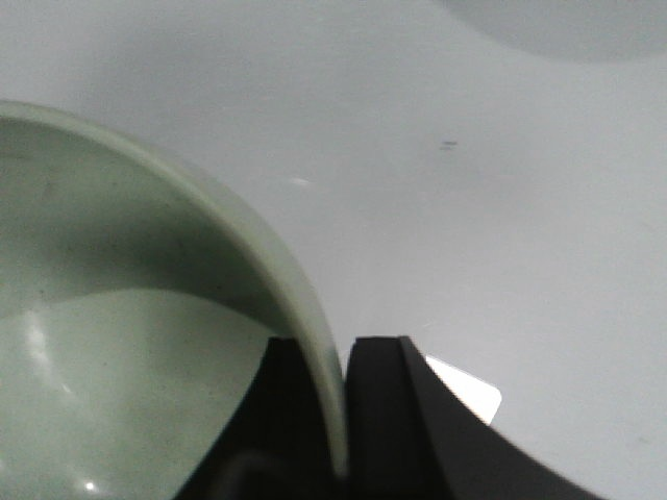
- For my depth test, please say which of pixel (346, 389) and the green bowl seen at (125, 343) is the farther object.
- The green bowl seen at (125, 343)
- For my depth test, please say which of pixel (217, 229) and pixel (484, 269) is the farther object.
- Pixel (484, 269)
- For my depth test, please say which of pixel (192, 224) and pixel (222, 41) is the farther object.
- Pixel (222, 41)
